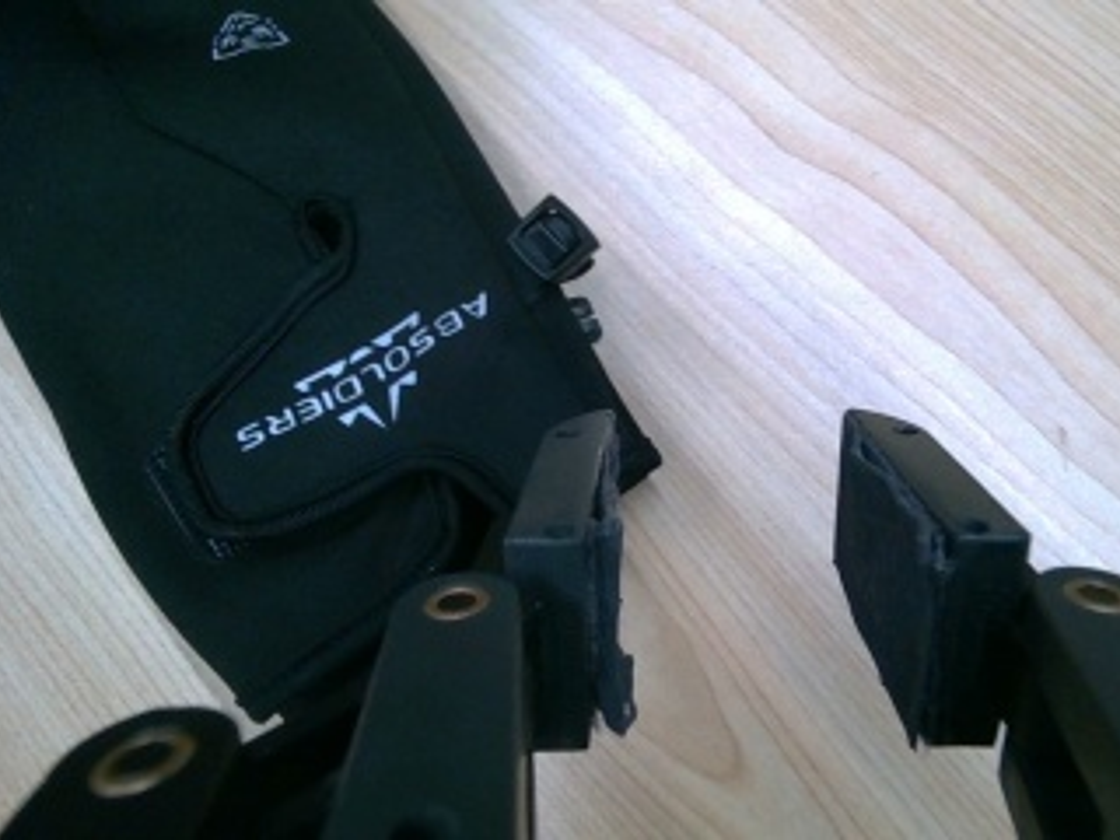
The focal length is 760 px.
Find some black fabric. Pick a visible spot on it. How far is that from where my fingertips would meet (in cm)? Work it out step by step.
Where the fingertips would meet: pixel (723, 478), depth ≈ 11.2 cm
Black fabric: pixel (313, 362), depth ≈ 13.7 cm
Ahead = object depth - fingertip depth = 13.7 - 11.2 = 2.5 cm
Right of the fingertips ≈ -7.2 cm
Down from the fingertips ≈ -1.9 cm
Total distance = sqrt(ahead^2 + right^2 + down^2) = sqrt(2.5^2 + (-7.2)^2 + (-1.9)^2) = 7.9 cm
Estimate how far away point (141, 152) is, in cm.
15.1
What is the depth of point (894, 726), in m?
0.156
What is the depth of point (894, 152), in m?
0.190
